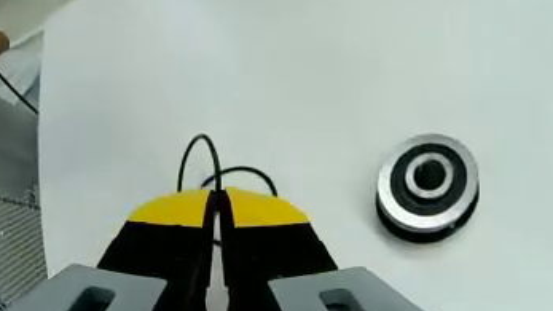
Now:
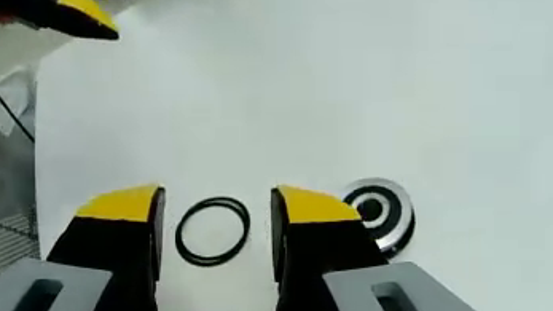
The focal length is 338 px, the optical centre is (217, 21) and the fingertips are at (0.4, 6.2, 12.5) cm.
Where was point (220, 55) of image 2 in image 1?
[236, 0]
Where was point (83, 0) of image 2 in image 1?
out of view
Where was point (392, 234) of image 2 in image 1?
[456, 206]
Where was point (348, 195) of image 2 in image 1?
[401, 157]
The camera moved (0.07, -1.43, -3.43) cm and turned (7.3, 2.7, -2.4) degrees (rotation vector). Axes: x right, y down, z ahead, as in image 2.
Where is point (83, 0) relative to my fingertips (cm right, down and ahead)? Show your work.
In image 1: out of view, so can't triangulate
Depth by eye ≈ 20.6 cm
Right of the camera ≈ -8.6 cm
Down from the camera ≈ -1.3 cm
Offset = (right, down, depth) − fingertips = (-8.6, -1.3, 20.6) − (0.4, 6.2, 12.5) = (-9.0, -7.5, 8.1) cm
Between the fingers? no
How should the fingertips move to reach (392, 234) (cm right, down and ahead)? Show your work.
In image 1: (456, 206)
Lens distortion: too large to triangulate
Depth by eye ≈ 11.3 cm
Right of the camera ≈ 7.7 cm
Down from the camera ≈ 9.4 cm
Offset = (right, down, depth) − fingertips = (7.7, 9.4, 11.3) − (0.4, 6.2, 12.5) = (7.3, 3.2, -1.2) cm
Between the fingers? no
